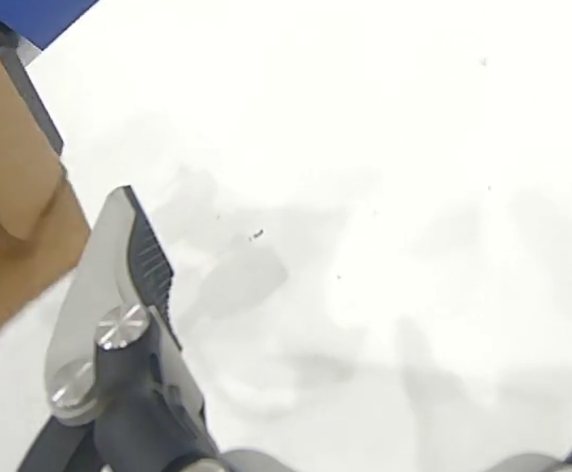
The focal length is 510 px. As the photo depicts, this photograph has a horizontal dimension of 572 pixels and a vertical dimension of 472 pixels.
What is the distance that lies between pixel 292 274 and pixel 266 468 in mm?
283

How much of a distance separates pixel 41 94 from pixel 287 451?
1.662 ft

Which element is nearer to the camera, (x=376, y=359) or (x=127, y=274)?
(x=127, y=274)

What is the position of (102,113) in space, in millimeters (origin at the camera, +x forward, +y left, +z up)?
(541, 182, 125)

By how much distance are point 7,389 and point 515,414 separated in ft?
1.229

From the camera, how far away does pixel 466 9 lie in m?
0.369

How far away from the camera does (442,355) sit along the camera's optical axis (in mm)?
282

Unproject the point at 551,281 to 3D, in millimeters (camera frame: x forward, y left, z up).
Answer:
(266, -147, -26)

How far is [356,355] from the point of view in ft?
1.008

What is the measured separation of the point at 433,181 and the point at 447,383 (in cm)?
12.5

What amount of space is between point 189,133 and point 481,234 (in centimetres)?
27.7

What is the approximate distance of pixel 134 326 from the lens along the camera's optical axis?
92 mm

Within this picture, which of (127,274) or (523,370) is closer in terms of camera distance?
(127,274)

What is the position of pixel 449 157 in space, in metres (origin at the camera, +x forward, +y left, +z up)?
(0.326, -0.111, 0.051)

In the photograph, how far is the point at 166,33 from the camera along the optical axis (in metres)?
0.553

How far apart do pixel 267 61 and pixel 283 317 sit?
0.783 feet

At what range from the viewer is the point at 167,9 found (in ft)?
1.894

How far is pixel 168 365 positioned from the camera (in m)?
0.092

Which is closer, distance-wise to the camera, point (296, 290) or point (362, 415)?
point (362, 415)

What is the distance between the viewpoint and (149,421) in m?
0.080

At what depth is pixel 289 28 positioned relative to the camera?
1.512 ft

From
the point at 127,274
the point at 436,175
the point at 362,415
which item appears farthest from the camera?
the point at 436,175

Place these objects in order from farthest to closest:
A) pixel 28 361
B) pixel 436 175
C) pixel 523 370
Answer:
pixel 28 361 > pixel 436 175 > pixel 523 370
